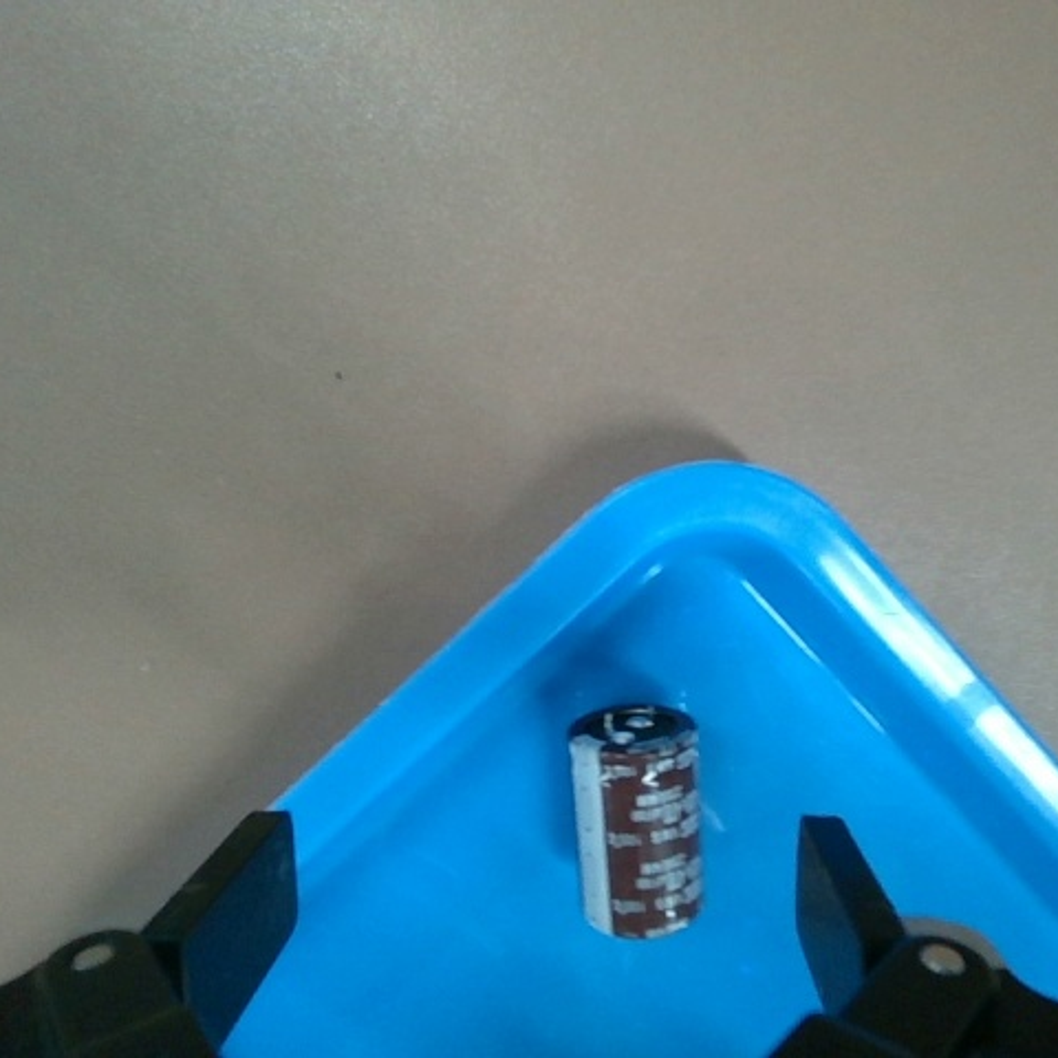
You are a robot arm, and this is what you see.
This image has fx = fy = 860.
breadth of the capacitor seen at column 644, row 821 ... 29 millimetres
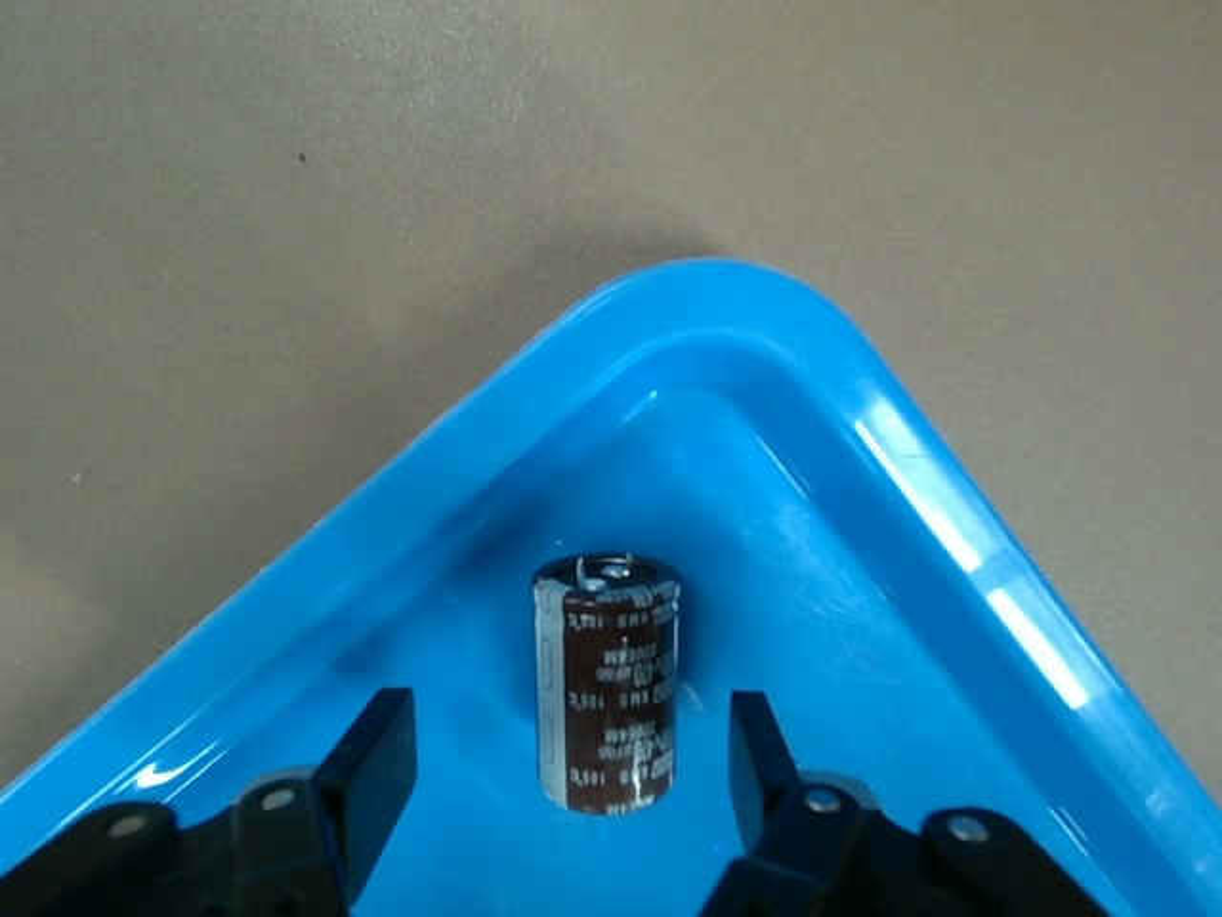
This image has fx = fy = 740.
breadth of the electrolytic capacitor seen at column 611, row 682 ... 27 millimetres
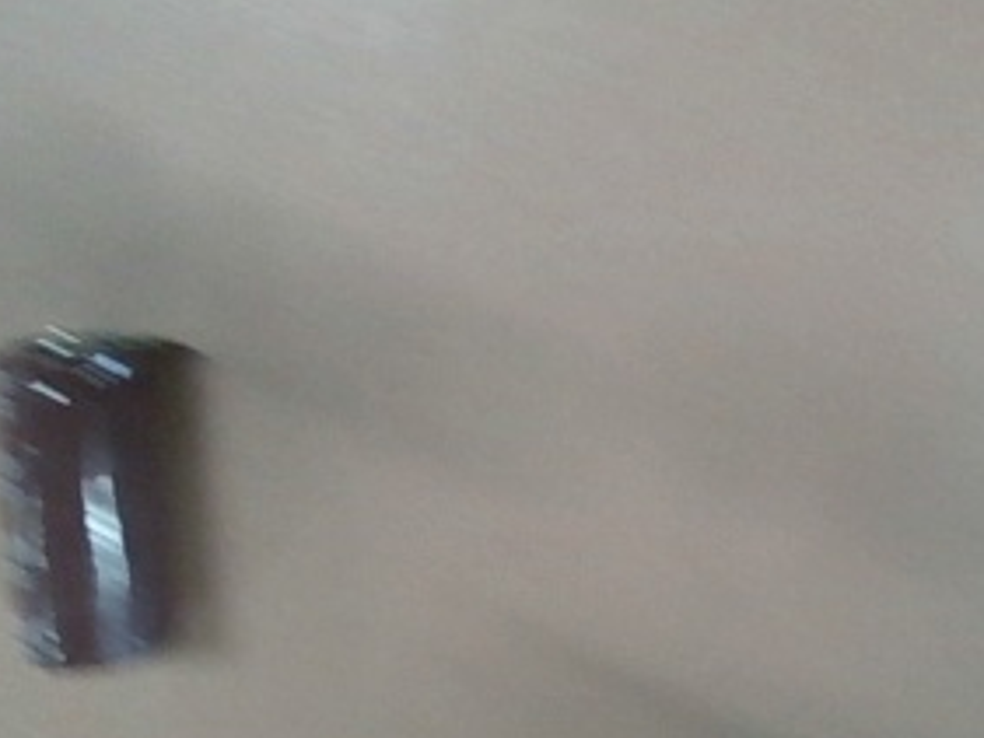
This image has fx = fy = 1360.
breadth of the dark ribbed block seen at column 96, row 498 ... 35 millimetres
